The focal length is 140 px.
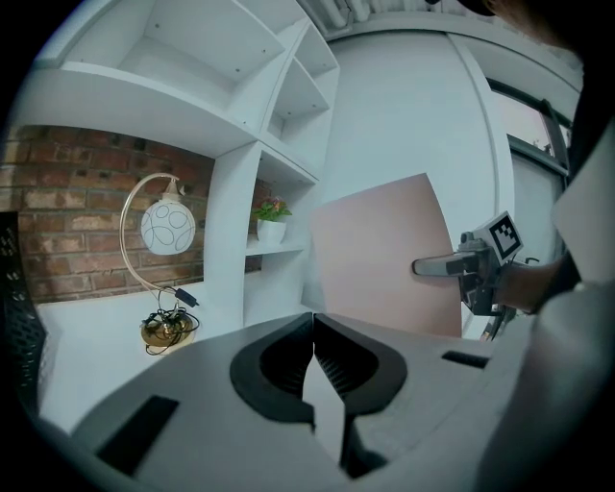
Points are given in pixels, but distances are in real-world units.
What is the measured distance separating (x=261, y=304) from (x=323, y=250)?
0.398 metres

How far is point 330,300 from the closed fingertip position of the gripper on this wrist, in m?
0.157

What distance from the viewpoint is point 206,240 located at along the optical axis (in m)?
0.402

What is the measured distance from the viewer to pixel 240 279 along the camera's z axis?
31.9 centimetres

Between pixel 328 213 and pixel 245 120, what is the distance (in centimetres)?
30.9

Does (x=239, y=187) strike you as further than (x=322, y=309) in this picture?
No

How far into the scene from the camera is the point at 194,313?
0.361 m

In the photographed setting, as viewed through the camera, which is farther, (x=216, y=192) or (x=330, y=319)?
(x=216, y=192)

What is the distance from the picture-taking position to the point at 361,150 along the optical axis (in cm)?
58.1

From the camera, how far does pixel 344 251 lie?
25.4 centimetres

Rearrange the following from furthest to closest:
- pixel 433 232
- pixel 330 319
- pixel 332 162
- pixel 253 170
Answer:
pixel 332 162, pixel 253 170, pixel 433 232, pixel 330 319

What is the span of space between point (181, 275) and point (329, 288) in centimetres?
54.2

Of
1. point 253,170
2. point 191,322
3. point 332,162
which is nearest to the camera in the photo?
point 253,170

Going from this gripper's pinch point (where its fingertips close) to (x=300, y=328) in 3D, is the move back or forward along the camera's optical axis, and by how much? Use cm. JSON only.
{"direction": "back", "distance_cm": 2.5}

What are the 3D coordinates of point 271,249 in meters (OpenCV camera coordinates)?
(-0.103, 0.013, 0.388)

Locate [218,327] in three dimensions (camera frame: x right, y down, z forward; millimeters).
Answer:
(-269, 246, 355)

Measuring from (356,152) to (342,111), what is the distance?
285 millimetres

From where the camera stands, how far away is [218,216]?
352 mm

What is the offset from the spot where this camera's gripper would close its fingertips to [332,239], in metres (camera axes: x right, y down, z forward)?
(0.036, -0.062, 0.156)

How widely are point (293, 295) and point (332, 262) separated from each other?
377 mm

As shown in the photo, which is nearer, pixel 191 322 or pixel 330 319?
pixel 330 319

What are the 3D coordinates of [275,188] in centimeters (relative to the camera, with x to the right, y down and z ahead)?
(-14.8, -24.5, 60.3)

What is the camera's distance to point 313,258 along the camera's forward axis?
715 mm

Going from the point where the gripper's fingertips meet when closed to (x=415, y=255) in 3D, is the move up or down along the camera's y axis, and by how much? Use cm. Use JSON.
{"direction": "up", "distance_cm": 3.6}

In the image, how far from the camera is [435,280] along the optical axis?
0.618 ft

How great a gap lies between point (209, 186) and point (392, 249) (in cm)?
60.4

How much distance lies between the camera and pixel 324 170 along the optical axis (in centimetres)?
67.7
